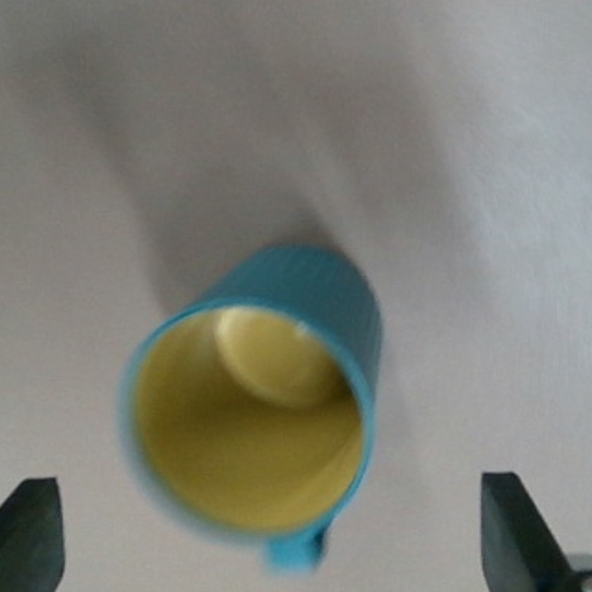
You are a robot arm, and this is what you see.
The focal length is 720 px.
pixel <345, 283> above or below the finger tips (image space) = above
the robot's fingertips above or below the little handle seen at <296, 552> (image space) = above
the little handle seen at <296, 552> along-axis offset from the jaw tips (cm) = 6.7
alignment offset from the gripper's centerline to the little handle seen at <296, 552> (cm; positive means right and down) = [0.4, 5.6]
